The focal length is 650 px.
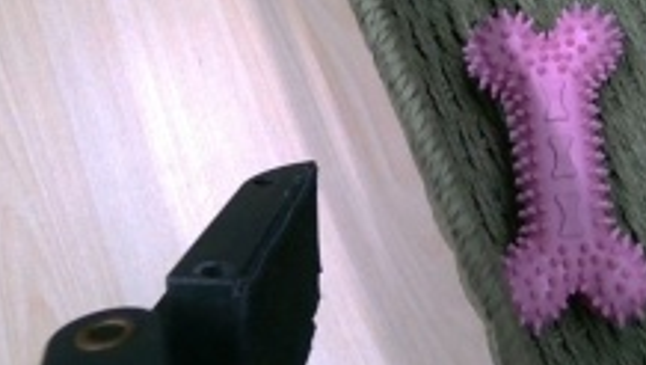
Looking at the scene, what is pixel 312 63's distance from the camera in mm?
279

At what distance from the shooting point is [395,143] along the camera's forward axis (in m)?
0.27

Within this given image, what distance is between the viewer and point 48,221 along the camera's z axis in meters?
0.30

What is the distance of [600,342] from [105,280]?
20.2 cm

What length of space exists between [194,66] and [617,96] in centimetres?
18.1

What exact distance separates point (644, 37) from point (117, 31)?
23.0 cm

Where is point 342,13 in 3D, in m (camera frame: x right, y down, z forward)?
(0.009, -0.073, 0.279)

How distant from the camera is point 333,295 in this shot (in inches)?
10.34

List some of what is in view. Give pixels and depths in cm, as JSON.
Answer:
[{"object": "pink spiky bone-shaped toy", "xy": [561, 164], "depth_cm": 21.5}]

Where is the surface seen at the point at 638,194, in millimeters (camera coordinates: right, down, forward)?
(121, 5, 233)

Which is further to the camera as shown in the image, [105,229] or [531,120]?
[105,229]

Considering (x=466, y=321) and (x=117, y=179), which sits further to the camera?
(x=117, y=179)

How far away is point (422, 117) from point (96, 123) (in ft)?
0.66

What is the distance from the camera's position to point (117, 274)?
0.29 m

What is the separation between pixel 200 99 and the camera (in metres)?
0.29

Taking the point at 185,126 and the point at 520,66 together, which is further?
the point at 185,126

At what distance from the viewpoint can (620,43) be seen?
244 mm

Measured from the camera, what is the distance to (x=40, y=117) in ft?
1.01
